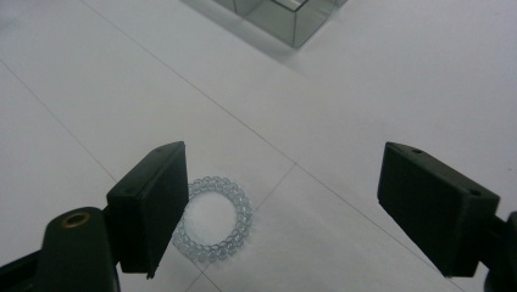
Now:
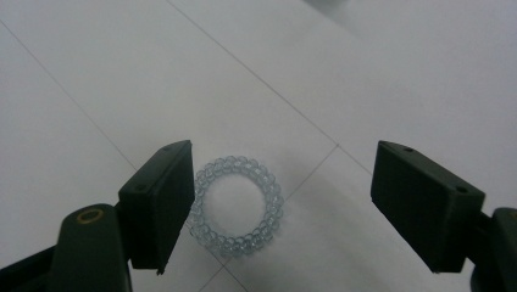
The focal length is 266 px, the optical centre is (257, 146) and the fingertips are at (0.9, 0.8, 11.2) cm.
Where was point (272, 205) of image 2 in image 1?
[242, 215]
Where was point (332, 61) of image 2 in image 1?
[288, 98]
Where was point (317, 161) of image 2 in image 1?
[279, 177]
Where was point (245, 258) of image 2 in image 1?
[221, 263]
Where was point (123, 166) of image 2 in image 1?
[110, 184]
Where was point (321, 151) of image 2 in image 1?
[282, 169]
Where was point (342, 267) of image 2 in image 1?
[304, 266]
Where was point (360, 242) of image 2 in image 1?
[319, 244]
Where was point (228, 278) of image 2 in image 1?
[206, 282]
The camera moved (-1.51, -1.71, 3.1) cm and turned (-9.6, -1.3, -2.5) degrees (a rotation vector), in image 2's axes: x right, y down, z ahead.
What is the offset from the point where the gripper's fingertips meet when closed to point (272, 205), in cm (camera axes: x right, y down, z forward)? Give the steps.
Same point in image 1: (242, 215)
Lens distortion: small
With the camera's turn undone = (242, 215) rotated by (9.6, 1.3, 2.5) degrees = (246, 168)
Disparity in y = 168 - 205 = -37 px
Pixels from centre = 168 - 146 = 22 px
Depth = (focal length × move down - pixels from centre × move ahead) / disparity = (266 × (-1.71) - 22 × 3.1) / (-37) = (-454.86 - 68.2) / (-37) = -523.06 / (-37) = 14.1 cm
Right of the camera = (x - centre x) × depth / focal length = (272 - 257) × 14.1 / 266 = 0.8 cm
Down from the camera = (y - centre y) × depth / focal length = (205 - 146) × 14.1 / 266 = 3.1 cm
From the fingertips = (right, down, depth) - fingertips = (0.8, 3.1, 14.1) - (0.9, 0.8, 11.2) = (-0.1, 2.3, 2.9) cm
Is that point where the fingertips would close? no
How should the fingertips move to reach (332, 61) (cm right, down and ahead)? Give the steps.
Same point in image 1: (288, 98)
Lens distortion: small
With the camera's turn undone = (288, 98) rotated by (9.6, 1.3, 2.5) degrees = (299, 52)
Disparity in x = 299 - 332 = -33 px
Pixels from centre = 299 - 257 = 42 px
Depth = (focal length × move right - pixels from centre × move ahead) / disparity = (266 × (-1.51) - 42 × 3.1) / (-33) = (-401.66 - 130.2) / (-33) = -531.86 / (-33) = 16.1 cm
Right of the camera = (x - centre x) × depth / focal length = (332 - 257) × 16.1 / 266 = 4.5 cm
Down from the camera = (y - centre y) × depth / focal length = (61 - 146) × 16.1 / 266 = -5.1 cm
From the fingertips = (right, down, depth) - fingertips = (4.5, -5.1, 16.1) - (0.9, 0.8, 11.2) = (3.6, -5.9, 4.9) cm
Is that point where the fingertips would close? no
